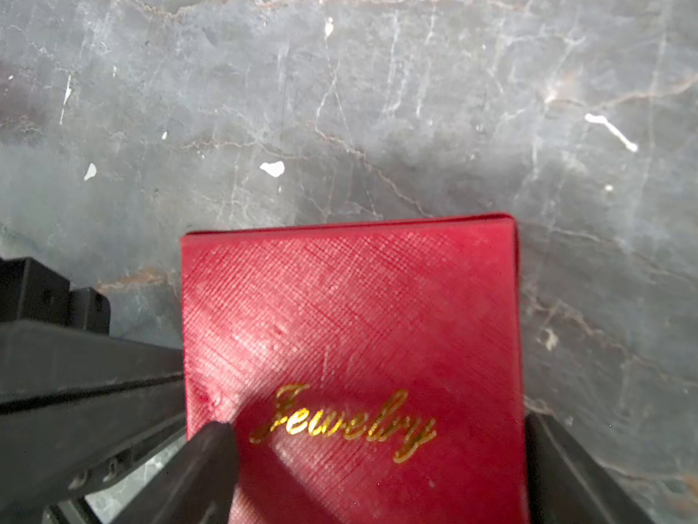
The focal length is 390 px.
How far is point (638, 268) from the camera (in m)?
0.11
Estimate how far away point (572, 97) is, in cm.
11.4
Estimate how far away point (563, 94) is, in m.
0.12
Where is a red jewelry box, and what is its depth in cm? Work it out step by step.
Location: (351, 332)
Edges: (187, 406), (521, 389)
Size in the image = √((521 − 187)² + (406 − 389)²) = 334 px
Physical size ≈ 8.1 cm
Distance from the camera = focal length × physical size ÷ size in the image = 390 × 8.1 ÷ 334 = 9.5 cm
